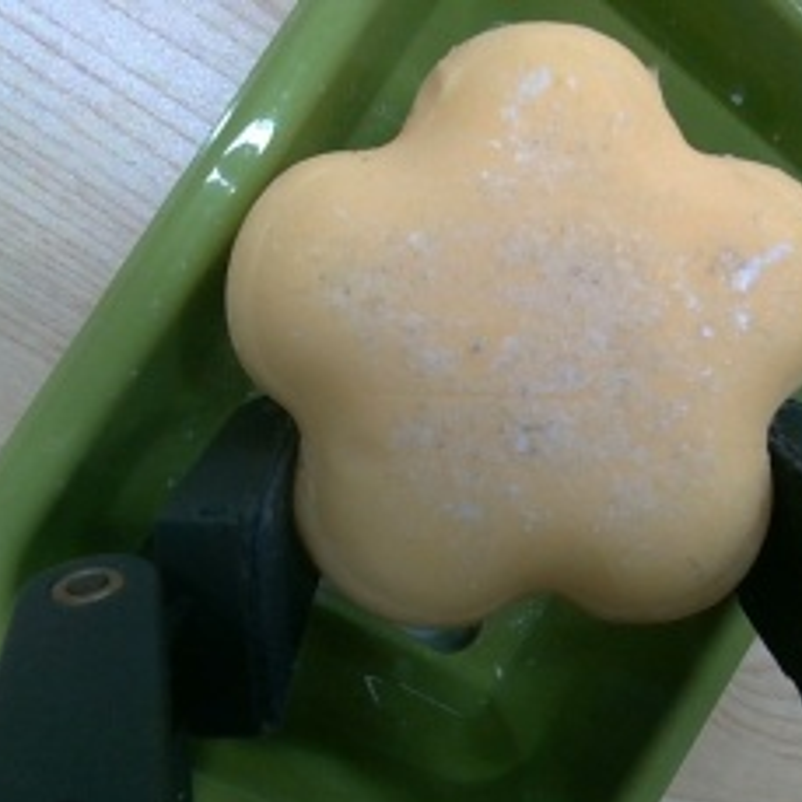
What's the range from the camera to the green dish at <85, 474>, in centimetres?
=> 8.6 centimetres
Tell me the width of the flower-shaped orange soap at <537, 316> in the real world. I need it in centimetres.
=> 6.0 centimetres
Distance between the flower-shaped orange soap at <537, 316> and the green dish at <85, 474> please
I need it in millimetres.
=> 54 millimetres
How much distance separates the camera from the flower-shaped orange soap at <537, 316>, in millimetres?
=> 71 millimetres
